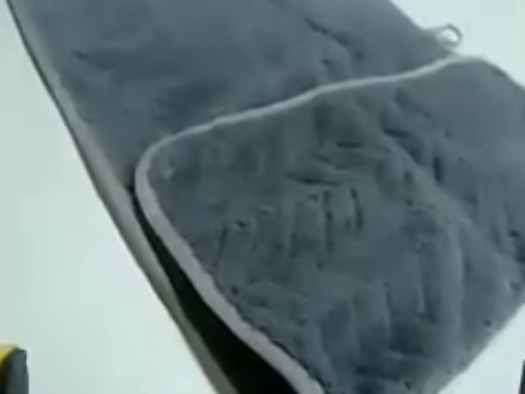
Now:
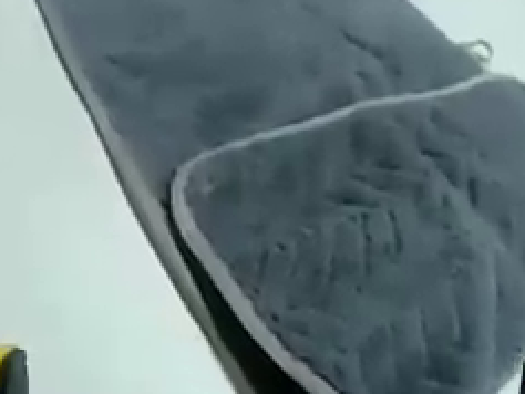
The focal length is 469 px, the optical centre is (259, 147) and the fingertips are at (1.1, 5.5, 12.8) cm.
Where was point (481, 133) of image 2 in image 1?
[447, 113]
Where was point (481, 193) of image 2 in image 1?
[447, 171]
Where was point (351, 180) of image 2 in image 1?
[313, 160]
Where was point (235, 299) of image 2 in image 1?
[197, 276]
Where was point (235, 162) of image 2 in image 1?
[196, 146]
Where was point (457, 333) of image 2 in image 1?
[422, 305]
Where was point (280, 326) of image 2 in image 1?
[239, 298]
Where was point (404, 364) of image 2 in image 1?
[367, 335]
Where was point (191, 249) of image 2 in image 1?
[155, 230]
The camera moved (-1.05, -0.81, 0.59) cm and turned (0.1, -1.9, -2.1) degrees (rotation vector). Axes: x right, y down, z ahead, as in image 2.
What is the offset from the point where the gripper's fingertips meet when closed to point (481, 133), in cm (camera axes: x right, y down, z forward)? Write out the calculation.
Same point in image 1: (447, 113)
Lens distortion: too large to triangulate
Depth ≈ 28.2 cm
Right of the camera ≈ 14.5 cm
Down from the camera ≈ -0.9 cm
Offset = (right, down, depth) - fingertips = (14.5, -0.9, 28.2) - (1.1, 5.5, 12.8) = (13.4, -6.4, 15.4) cm
Between the fingers? no
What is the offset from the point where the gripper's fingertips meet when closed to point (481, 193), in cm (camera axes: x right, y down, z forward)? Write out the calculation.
Same point in image 1: (447, 171)
Lens distortion: too large to triangulate
Depth ≈ 23.7 cm
Right of the camera ≈ 12.3 cm
Down from the camera ≈ 2.6 cm
Offset = (right, down, depth) - fingertips = (12.3, 2.6, 23.7) - (1.1, 5.5, 12.8) = (11.2, -2.9, 10.9) cm
Between the fingers? no
